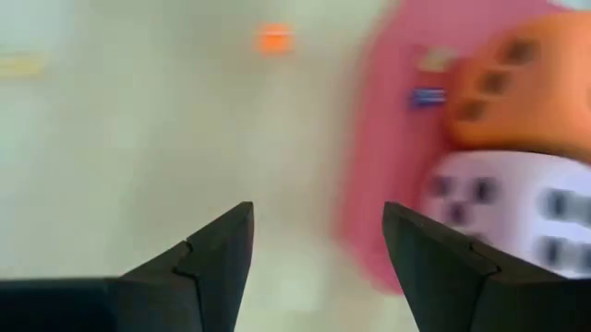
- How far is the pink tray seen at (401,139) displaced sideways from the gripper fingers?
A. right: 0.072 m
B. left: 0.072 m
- A
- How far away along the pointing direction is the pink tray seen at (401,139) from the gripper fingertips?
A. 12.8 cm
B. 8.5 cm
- A
